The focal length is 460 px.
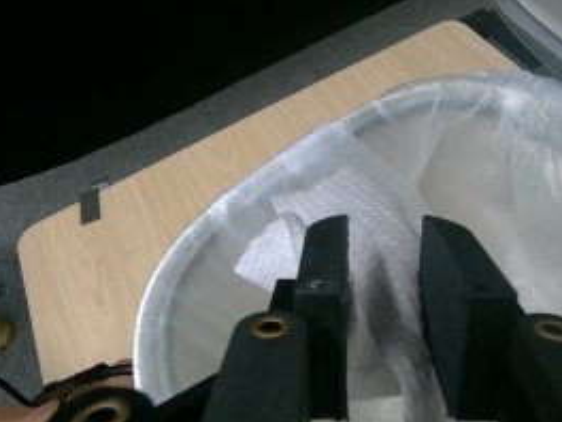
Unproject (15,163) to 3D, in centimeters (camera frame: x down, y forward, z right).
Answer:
(-12.2, 127.0, -67.0)

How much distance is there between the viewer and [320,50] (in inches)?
55.10

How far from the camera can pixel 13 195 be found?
1.53 meters

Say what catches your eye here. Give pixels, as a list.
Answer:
- crumpled white tissue [369,220]

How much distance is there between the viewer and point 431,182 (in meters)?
0.23

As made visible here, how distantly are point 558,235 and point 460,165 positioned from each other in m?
0.06

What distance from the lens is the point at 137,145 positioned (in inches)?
54.11

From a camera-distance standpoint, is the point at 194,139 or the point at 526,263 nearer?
the point at 526,263

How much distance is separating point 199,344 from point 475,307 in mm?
150

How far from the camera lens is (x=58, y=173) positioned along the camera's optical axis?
151.2 cm

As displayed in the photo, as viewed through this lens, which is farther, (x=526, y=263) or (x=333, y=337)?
(x=526, y=263)

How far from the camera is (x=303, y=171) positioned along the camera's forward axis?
0.20 metres

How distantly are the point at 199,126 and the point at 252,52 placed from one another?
0.26 metres

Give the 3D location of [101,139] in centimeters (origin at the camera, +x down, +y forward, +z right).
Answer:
(-19.1, 131.4, -47.8)

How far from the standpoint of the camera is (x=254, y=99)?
135.5 centimetres

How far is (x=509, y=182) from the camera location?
0.22m

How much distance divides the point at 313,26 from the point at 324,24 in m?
0.04

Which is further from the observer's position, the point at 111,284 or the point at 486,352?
the point at 111,284
